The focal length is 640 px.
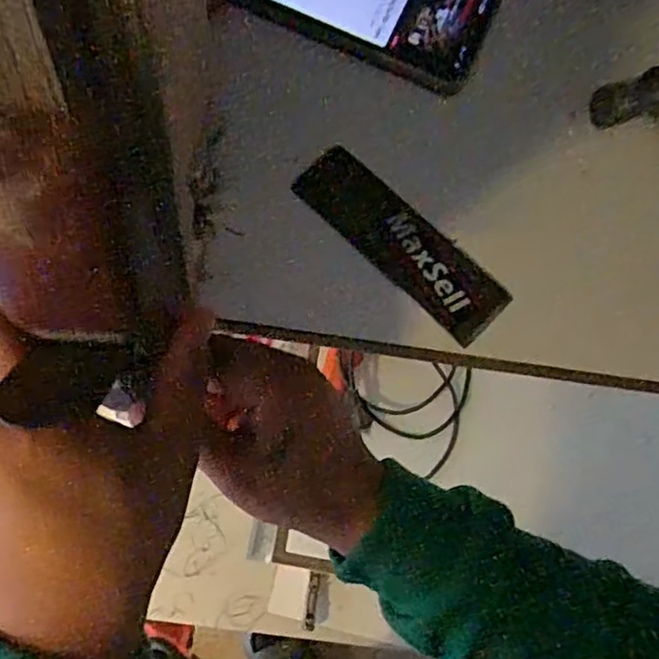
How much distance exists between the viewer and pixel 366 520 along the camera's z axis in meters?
0.337

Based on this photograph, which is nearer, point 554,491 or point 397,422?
point 554,491

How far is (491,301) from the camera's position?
0.368 metres

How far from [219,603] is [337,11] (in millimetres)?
739

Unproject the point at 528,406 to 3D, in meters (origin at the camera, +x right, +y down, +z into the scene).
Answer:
(0.249, 0.098, 0.823)

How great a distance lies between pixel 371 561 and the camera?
33.3cm

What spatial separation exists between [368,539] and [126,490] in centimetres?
15.0

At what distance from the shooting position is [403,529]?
13.52 inches

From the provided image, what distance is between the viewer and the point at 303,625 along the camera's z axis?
81.8 cm

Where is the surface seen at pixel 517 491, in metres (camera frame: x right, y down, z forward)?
(0.250, 0.217, 0.863)

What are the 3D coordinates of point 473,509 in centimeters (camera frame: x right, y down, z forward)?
(7.8, 9.8, 35.0)

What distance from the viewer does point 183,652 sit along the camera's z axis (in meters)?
1.096

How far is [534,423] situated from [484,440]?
0.085 m

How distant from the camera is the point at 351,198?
376 mm

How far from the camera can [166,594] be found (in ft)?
2.660

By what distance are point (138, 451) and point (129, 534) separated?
1.23 inches

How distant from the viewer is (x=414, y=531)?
13.59 inches

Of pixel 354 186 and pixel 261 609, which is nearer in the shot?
pixel 354 186

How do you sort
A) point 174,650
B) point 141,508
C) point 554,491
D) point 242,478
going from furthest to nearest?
point 174,650 > point 554,491 > point 242,478 > point 141,508

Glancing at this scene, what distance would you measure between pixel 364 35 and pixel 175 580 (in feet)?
2.311

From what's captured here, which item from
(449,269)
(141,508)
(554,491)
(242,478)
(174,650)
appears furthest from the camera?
(174,650)

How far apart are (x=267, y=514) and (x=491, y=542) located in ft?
0.407

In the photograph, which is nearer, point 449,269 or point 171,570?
point 449,269
